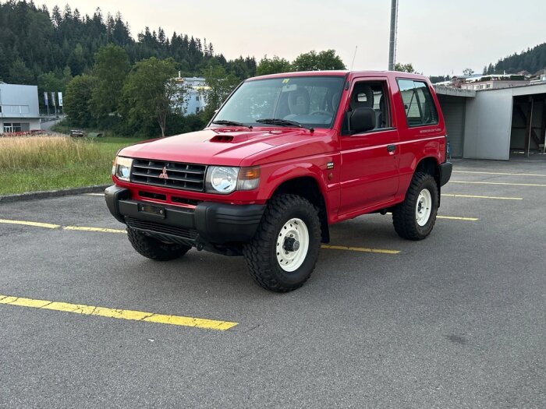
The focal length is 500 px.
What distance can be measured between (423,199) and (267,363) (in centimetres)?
420

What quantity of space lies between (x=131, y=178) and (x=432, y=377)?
311 centimetres

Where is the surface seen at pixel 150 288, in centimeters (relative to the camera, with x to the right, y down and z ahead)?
(-117, 80, 475)

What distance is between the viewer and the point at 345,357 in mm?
3369

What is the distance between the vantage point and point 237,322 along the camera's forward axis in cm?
396

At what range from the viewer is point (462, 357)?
3.38 metres

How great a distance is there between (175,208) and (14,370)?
1.73 meters

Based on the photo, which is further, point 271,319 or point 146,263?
point 146,263

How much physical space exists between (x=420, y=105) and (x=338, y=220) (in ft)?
7.67

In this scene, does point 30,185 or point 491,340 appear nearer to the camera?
point 491,340

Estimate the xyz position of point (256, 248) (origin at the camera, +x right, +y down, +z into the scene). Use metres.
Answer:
(-0.14, 0.38, 4.31)

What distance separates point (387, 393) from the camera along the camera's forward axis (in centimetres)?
294

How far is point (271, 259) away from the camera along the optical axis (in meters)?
4.34

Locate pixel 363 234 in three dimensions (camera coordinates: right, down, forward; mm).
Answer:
(1288, 431, 7078)

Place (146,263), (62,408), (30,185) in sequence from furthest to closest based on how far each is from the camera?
(30,185), (146,263), (62,408)

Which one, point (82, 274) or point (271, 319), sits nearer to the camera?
point (271, 319)

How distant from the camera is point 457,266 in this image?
5555 mm

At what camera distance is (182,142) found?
471cm

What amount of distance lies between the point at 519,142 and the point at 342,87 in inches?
1123

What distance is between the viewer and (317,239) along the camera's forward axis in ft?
15.8

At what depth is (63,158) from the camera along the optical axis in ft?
46.6

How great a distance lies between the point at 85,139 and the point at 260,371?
49.2ft

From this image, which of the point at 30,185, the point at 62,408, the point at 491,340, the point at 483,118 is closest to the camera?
the point at 62,408
